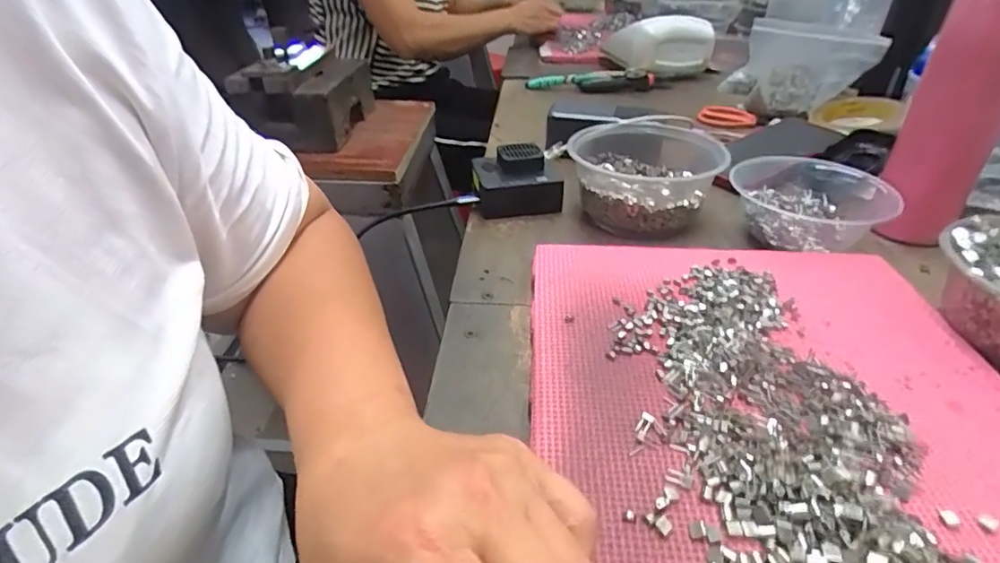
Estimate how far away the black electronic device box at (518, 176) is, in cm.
51.3
